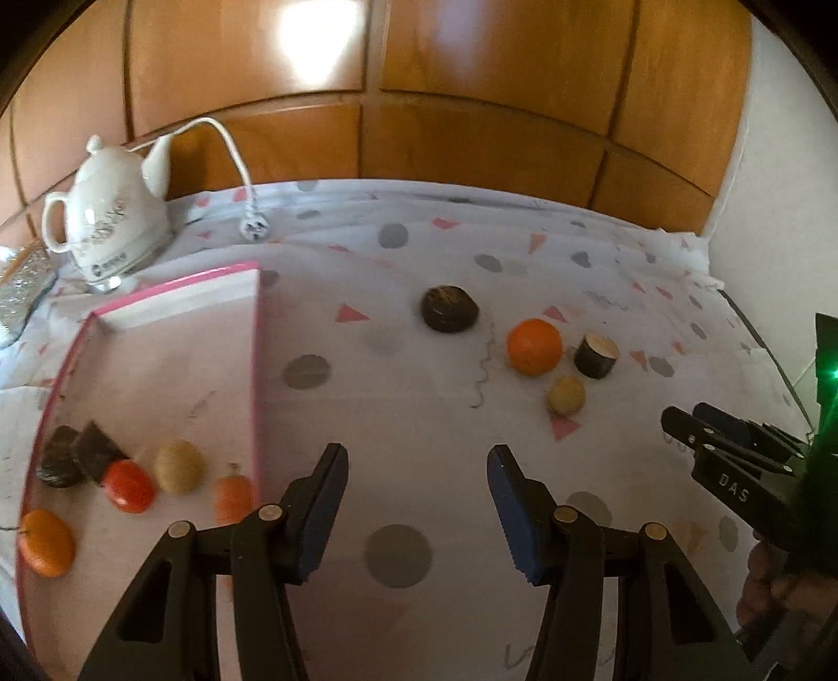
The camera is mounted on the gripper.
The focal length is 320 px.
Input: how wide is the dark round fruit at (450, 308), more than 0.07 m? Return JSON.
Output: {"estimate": false}
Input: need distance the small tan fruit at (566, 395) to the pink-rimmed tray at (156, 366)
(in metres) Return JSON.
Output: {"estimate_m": 0.284}
